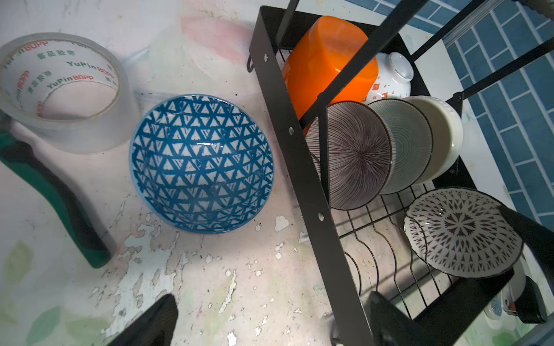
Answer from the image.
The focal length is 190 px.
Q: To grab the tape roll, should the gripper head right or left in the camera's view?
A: left
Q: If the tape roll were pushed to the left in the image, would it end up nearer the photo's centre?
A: no
